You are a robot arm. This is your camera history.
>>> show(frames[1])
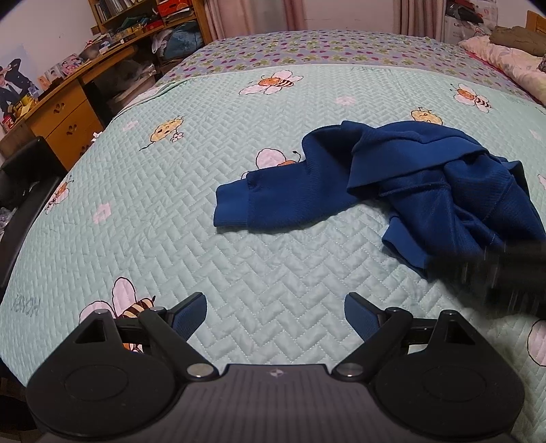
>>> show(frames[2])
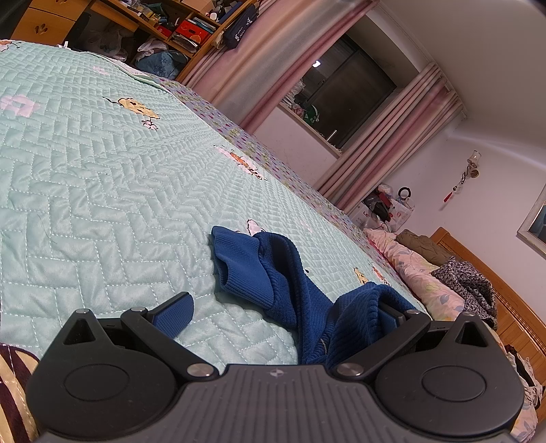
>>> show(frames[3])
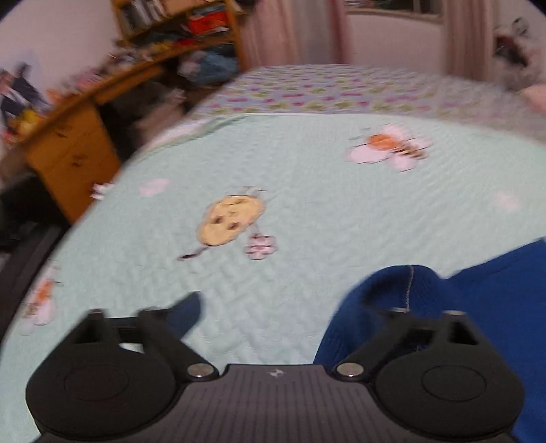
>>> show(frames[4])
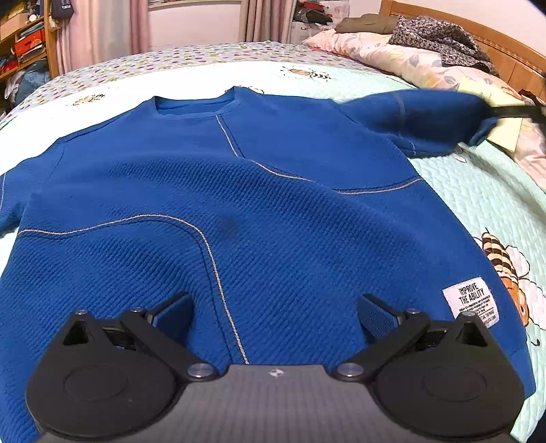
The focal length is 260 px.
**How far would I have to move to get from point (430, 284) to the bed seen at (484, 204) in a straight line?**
Between point (430, 284) and the bed seen at (484, 204), the distance is 21.6 centimeters.

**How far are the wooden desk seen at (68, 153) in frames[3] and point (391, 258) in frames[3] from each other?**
In the real scene, the wooden desk seen at (68, 153) in frames[3] and point (391, 258) in frames[3] are separated by 116.6 centimeters, point to point.

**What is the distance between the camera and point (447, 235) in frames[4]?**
Point (447, 235) in frames[4] has a depth from the camera of 19.5 centimeters.

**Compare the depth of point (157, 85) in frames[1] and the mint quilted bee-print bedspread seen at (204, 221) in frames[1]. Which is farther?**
Between the mint quilted bee-print bedspread seen at (204, 221) in frames[1] and point (157, 85) in frames[1], the one that lies farther from the camera is point (157, 85) in frames[1].

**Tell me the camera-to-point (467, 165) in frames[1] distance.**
Point (467, 165) in frames[1] sits 24.8 centimeters from the camera.

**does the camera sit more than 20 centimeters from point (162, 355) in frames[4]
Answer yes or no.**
No.

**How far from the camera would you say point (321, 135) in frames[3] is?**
Point (321, 135) in frames[3] appears at a camera distance of 44.6 centimeters.

